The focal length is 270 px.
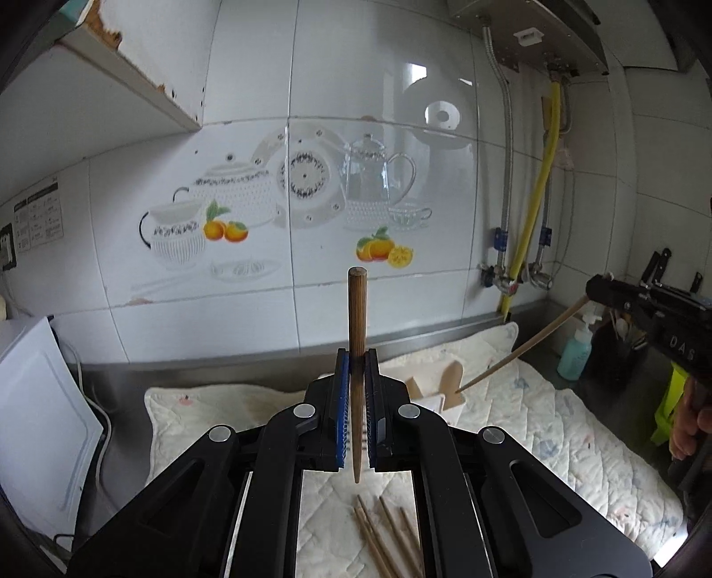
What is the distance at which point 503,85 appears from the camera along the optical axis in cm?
32.6

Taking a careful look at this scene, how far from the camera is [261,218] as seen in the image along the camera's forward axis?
1.183 ft

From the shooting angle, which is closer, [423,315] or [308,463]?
[308,463]

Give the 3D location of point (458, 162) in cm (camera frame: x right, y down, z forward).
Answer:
(17.5, -21.9, 42.5)

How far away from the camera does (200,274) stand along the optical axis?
357 millimetres

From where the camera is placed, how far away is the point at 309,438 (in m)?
0.072

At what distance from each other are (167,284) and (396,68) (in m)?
0.493

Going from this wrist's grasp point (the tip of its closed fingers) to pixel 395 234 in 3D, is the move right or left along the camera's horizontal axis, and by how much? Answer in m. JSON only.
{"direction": "right", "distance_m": 0.059}

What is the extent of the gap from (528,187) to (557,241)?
8.05 inches

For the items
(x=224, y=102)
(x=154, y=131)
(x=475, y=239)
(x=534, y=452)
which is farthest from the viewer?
(x=475, y=239)

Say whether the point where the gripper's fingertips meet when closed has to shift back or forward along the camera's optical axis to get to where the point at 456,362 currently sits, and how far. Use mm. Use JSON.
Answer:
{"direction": "forward", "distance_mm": 231}

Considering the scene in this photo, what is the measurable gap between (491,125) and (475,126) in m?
0.044

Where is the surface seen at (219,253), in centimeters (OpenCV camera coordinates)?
(-20.0, -5.0, 35.7)

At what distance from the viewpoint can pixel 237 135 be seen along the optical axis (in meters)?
0.308

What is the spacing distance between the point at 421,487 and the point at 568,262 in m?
0.745

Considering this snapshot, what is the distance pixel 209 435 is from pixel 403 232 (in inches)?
16.34

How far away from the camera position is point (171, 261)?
13.16 inches

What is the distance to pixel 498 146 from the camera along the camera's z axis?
437 mm

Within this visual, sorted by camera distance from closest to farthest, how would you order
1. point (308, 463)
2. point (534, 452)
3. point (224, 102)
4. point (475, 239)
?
point (308, 463), point (224, 102), point (534, 452), point (475, 239)

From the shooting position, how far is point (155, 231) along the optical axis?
0.311m

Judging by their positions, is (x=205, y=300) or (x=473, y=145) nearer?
(x=205, y=300)

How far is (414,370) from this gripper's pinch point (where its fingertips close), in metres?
0.256

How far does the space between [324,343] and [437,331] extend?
0.709 feet

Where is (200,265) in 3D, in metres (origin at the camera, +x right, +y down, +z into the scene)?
(-0.232, -0.032, 0.352)

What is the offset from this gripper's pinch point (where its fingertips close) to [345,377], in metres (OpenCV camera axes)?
(-0.005, 0.000, -0.028)

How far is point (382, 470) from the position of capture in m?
0.067
